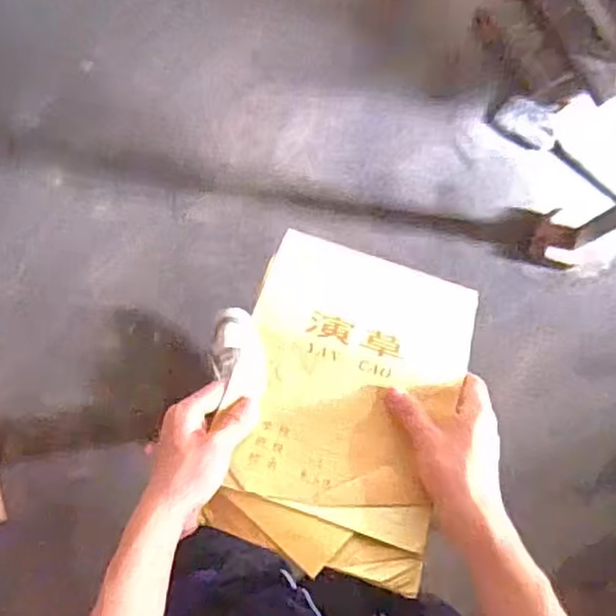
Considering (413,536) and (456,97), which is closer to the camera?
(413,536)

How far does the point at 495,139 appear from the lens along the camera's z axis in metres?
1.43

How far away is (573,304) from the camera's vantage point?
1.40m

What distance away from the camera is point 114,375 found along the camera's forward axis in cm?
139.8

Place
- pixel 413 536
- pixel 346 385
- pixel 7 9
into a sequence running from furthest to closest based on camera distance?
pixel 7 9, pixel 346 385, pixel 413 536

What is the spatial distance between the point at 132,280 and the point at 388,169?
0.59 m

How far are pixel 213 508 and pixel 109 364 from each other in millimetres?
941

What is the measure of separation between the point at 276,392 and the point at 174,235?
35.94 inches

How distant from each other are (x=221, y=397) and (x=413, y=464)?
161mm

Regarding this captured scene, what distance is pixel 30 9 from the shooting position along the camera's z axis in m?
1.31

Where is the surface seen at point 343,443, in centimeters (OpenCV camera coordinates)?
(2.8, 11.0, 54.4)

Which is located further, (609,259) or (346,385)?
(609,259)

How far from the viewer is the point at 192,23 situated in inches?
57.64

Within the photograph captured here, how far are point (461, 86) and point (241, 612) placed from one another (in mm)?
1238

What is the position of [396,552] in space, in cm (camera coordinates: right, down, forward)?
(6.5, 18.2, 49.7)

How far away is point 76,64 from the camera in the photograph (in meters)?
1.34

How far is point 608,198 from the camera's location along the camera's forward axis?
131.3 centimetres

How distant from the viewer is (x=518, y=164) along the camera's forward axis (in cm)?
139.6

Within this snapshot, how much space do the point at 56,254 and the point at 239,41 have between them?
585mm

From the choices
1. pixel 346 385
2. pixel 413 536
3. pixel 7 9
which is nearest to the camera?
pixel 413 536

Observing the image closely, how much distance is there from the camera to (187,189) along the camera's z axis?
1.41 meters

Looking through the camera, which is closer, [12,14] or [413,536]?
[413,536]

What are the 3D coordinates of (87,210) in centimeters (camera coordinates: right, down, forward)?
(-46.9, -20.7, 138.1)
